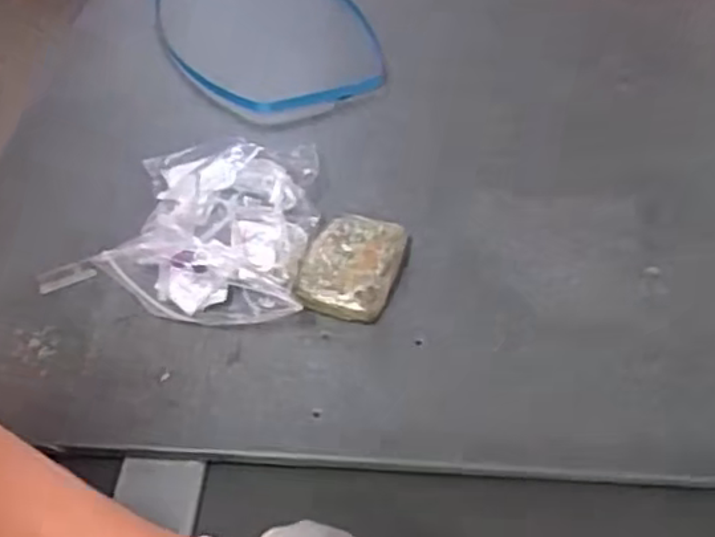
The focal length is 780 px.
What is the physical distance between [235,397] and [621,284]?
0.960ft

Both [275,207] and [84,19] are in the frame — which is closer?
[275,207]

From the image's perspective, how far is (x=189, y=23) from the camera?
64.7 cm

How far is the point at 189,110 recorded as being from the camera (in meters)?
0.71

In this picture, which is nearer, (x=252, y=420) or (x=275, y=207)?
(x=252, y=420)

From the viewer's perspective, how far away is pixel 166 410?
0.48m

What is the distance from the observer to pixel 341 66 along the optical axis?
27.35 inches

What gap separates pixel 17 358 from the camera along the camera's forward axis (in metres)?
0.50

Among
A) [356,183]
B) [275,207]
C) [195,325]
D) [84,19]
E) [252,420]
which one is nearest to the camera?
[252,420]

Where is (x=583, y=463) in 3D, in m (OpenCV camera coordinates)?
(0.135, 0.117, 0.469)

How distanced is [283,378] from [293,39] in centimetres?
31.1

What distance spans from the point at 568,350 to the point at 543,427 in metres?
0.07

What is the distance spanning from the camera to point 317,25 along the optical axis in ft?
2.14

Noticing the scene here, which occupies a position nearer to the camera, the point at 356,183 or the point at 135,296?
the point at 135,296

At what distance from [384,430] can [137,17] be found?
0.41 meters

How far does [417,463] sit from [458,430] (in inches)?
1.43

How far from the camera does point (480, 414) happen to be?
48.9 cm

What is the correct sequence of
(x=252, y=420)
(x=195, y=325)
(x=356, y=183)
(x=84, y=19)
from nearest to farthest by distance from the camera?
(x=252, y=420) → (x=195, y=325) → (x=84, y=19) → (x=356, y=183)

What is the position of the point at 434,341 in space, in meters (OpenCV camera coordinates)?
(0.052, 0.049, 0.526)

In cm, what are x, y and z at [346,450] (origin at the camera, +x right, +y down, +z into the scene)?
(-0.6, 10.9, 46.4)

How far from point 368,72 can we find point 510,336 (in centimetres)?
28.7

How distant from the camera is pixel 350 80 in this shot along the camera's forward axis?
0.70m

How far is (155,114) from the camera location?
71.9 centimetres
